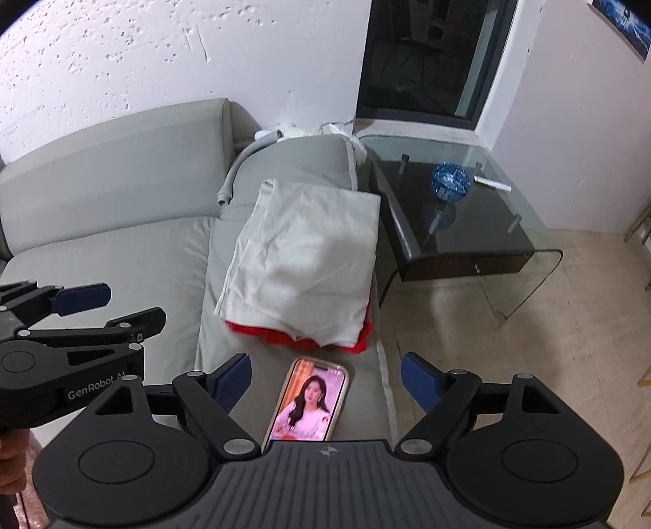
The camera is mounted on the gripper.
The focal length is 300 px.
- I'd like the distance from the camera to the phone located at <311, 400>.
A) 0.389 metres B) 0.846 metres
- A
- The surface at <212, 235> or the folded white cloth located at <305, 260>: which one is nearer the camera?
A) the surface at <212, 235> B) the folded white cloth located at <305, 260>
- B
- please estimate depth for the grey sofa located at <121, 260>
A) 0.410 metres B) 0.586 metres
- B
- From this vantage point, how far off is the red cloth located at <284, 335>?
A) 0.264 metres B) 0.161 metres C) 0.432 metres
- C
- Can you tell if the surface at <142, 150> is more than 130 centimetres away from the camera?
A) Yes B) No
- B
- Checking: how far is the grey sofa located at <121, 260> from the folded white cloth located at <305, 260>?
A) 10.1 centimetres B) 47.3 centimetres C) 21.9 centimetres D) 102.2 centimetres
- B
